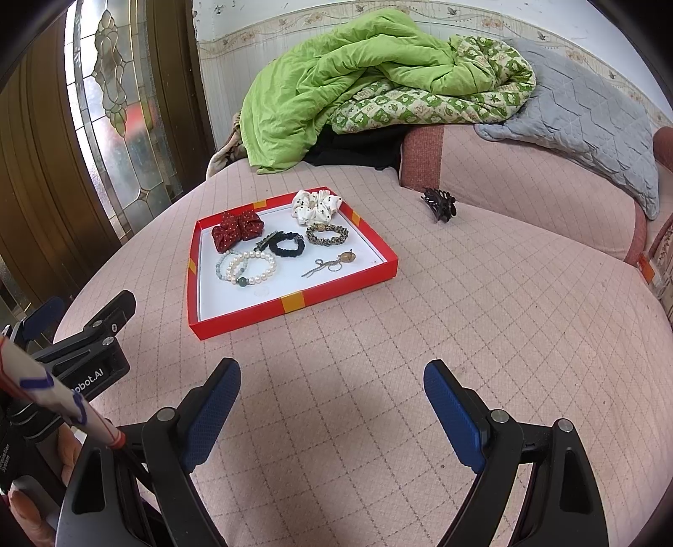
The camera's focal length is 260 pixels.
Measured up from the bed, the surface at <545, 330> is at 0.0 cm.
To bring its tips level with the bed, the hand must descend 11.8 cm.
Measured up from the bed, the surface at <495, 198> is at 2.5 cm.
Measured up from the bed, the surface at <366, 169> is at 1.9 cm.
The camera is 23.6 cm above the bed.
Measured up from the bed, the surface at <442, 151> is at 10.0 cm.
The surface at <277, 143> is 9.6 cm above the bed.
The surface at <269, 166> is 3.8 cm above the bed.
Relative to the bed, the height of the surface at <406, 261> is 0.0 cm.
